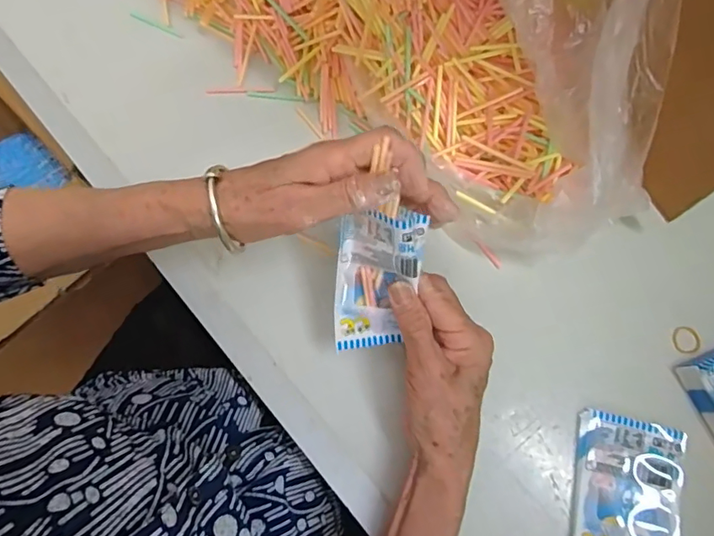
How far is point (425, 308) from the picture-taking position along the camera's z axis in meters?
0.321

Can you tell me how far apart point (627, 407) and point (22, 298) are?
0.531 metres

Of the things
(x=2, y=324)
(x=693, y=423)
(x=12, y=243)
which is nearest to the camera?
(x=12, y=243)

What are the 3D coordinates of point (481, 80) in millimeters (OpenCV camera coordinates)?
(107, -161, 433)

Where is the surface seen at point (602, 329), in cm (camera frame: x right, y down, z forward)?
(20.0, 5.0, 41.1)

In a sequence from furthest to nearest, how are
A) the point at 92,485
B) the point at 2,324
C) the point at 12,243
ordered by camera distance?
the point at 2,324 > the point at 12,243 > the point at 92,485

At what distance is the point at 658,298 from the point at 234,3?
0.465 meters

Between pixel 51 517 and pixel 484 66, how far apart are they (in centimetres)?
42.7

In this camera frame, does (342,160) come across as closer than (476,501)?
Yes

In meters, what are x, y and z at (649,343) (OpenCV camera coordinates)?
(0.228, 0.059, 0.394)

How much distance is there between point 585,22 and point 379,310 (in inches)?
9.27

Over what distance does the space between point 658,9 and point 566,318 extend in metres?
0.241

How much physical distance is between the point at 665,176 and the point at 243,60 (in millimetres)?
369

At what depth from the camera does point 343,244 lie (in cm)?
32.8

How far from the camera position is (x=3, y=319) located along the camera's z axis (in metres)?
0.476

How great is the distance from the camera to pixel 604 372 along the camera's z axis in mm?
394

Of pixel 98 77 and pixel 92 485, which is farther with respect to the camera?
pixel 98 77

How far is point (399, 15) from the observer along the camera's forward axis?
0.432 meters

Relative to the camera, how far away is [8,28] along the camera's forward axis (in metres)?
0.500

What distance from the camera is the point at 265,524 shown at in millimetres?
385

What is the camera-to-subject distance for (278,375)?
1.286 ft

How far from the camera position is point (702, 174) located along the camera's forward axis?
1.086 ft
